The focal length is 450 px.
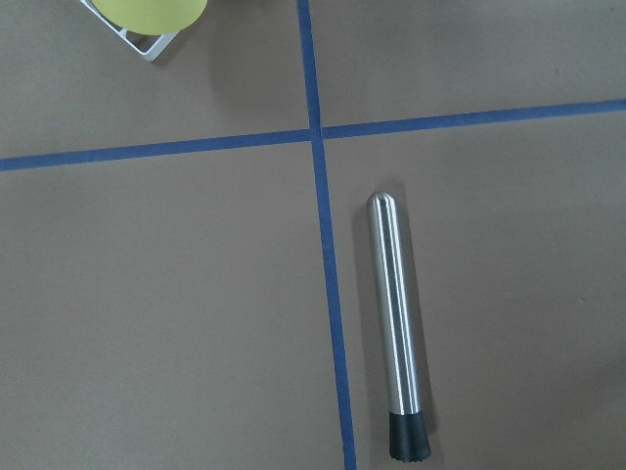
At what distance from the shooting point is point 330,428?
14.66 inches

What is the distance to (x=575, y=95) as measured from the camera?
379 millimetres

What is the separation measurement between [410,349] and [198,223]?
19.8cm

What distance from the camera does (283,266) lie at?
0.373 metres

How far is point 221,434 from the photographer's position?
371mm

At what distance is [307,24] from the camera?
0.375 m

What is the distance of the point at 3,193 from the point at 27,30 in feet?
0.442

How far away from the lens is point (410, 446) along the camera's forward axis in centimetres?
35.3

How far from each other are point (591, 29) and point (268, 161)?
293 millimetres

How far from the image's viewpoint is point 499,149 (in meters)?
0.377

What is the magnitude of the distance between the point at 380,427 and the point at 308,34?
1.076ft

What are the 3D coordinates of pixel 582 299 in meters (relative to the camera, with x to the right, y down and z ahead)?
(0.224, 0.051, 0.378)

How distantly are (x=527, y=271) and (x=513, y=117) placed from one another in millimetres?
128

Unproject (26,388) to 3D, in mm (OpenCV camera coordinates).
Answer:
(-233, 122, 368)

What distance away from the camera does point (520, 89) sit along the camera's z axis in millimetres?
378

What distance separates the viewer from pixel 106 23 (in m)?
0.371

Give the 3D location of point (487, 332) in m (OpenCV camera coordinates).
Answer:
(0.144, 0.078, 0.376)

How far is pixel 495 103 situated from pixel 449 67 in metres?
0.049
